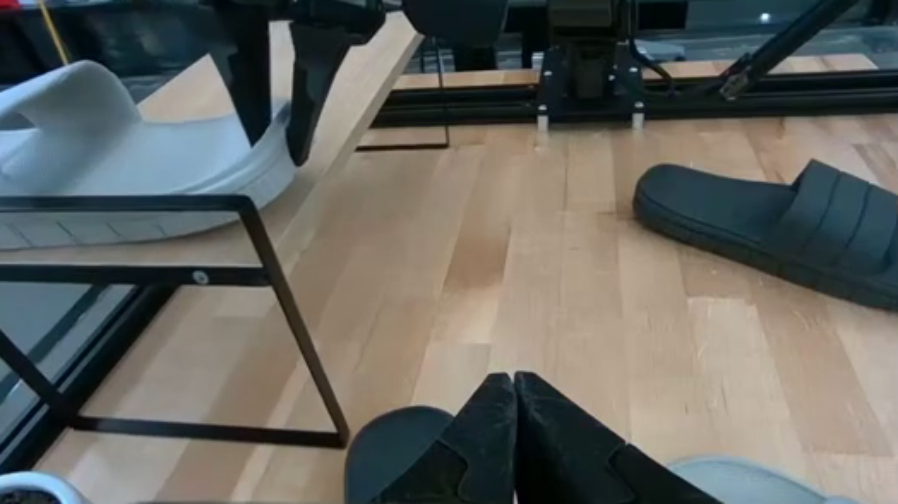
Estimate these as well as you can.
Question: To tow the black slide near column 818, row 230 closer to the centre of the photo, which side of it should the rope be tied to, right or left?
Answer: Left

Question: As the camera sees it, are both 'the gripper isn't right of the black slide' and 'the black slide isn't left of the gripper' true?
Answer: Yes

